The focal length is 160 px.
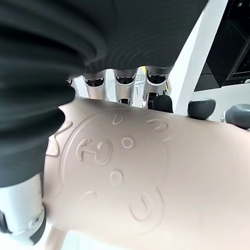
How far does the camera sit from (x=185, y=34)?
0.075 metres

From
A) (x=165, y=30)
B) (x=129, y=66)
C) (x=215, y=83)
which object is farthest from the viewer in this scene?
(x=215, y=83)

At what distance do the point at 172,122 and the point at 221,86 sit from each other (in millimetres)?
580

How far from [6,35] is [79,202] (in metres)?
0.068

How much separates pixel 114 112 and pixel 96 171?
3.2 cm

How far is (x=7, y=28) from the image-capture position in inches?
1.59

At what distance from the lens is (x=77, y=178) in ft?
0.251

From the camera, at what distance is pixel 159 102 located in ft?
0.411

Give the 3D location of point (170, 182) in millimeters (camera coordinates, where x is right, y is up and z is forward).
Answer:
(19, -25, 70)

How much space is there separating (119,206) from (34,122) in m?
0.048

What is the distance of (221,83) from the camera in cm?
55.6

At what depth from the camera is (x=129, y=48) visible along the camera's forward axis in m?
0.075

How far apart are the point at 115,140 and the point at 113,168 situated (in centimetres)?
1.4

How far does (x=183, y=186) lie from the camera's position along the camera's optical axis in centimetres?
6.9

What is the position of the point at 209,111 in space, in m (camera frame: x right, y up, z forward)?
(0.046, 0.007, 0.094)

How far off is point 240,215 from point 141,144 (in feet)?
0.162

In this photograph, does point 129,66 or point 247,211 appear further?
point 129,66

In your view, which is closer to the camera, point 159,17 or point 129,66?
point 159,17

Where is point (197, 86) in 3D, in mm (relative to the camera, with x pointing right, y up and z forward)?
(238, 126, 559)

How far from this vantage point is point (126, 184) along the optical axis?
72mm

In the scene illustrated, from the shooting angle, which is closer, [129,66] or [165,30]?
[165,30]

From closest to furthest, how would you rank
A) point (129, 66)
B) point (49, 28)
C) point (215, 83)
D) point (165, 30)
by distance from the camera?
point (49, 28)
point (165, 30)
point (129, 66)
point (215, 83)

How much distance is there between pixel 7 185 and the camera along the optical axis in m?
0.059
